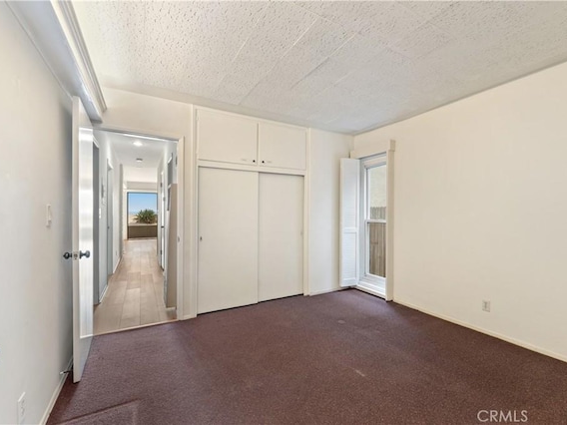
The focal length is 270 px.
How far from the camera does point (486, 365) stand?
2.14m

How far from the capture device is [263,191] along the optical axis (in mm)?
3788

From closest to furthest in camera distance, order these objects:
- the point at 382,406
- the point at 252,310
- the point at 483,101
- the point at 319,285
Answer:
the point at 382,406, the point at 483,101, the point at 252,310, the point at 319,285

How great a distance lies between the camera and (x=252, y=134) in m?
3.63

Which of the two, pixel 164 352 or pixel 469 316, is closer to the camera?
pixel 164 352

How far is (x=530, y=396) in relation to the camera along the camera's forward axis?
1.78 metres

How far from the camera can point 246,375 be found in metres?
2.05

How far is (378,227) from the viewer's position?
4.27 metres

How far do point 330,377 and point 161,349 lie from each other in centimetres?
151

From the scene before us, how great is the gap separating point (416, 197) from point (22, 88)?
145 inches

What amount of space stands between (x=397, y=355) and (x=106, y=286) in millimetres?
4311

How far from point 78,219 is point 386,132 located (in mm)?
3698

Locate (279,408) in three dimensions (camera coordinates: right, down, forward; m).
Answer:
(-0.02, 1.23, 1.71)

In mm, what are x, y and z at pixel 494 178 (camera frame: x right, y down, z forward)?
(2107, -343, 2656)

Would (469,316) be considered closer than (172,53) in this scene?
No

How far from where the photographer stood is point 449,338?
8.57 ft

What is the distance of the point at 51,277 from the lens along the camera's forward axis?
1.81 metres

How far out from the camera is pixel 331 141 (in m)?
4.25

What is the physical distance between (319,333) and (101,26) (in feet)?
10.2

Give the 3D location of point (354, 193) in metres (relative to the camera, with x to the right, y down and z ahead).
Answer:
(1.14, -0.31, 4.27)

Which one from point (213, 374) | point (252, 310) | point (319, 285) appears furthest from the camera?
point (319, 285)

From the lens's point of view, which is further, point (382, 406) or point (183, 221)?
point (183, 221)

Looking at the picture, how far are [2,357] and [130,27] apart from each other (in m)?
2.02
